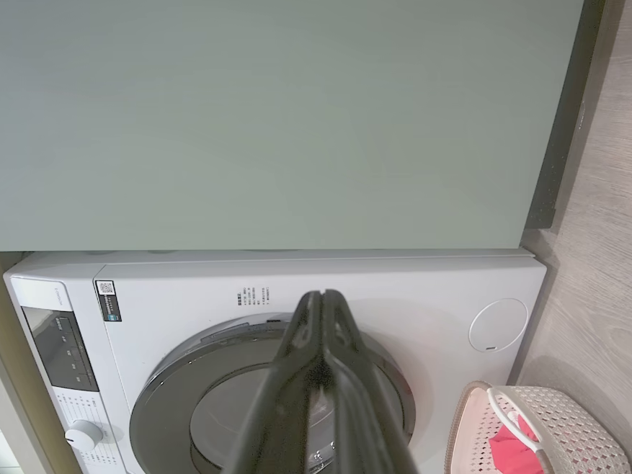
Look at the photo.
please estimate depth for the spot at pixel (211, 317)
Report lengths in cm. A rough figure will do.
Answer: Approximately 54 cm
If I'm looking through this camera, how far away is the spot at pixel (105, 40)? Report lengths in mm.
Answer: Approximately 425 mm
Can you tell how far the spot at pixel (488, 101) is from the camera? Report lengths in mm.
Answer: Approximately 503 mm
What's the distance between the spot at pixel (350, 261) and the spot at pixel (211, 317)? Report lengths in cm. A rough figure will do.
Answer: Approximately 23 cm
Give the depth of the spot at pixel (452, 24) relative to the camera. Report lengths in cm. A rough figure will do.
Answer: Approximately 47 cm
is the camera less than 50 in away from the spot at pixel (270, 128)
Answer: Yes
